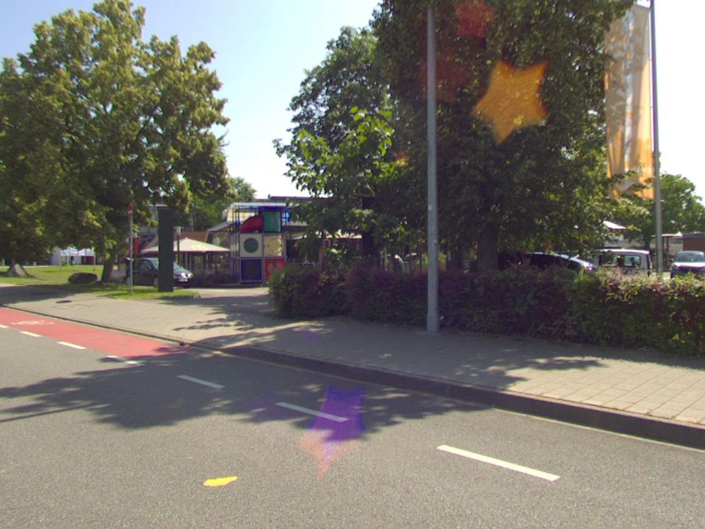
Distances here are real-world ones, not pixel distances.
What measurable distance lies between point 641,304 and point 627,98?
4682 millimetres

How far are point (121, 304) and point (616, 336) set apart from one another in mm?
13693

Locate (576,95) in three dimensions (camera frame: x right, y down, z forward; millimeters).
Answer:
(3501, -2579, 9591)

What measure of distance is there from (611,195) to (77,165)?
18.1 meters

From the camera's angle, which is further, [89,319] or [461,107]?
[89,319]

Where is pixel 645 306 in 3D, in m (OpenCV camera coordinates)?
(3.85, 0.53, 8.17)

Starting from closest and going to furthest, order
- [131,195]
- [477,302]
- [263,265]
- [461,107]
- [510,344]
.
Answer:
[510,344], [477,302], [461,107], [131,195], [263,265]

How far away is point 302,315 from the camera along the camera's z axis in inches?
511

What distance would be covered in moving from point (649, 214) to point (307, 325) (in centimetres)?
673

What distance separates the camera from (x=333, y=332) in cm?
1057

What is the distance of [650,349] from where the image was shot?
819 cm

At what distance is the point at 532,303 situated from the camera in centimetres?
914

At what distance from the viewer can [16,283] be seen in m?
28.5

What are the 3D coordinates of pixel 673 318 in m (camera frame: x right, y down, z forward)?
(4.07, 0.66, 7.90)

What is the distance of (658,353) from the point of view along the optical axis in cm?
792

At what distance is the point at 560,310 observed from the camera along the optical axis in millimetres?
8909

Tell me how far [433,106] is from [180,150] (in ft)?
53.2

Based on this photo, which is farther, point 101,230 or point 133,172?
point 133,172

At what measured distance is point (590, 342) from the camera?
873 centimetres

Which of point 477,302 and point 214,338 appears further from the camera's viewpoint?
point 214,338

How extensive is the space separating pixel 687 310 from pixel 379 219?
6542mm

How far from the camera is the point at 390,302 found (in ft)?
36.2

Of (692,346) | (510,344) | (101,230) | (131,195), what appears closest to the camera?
(692,346)
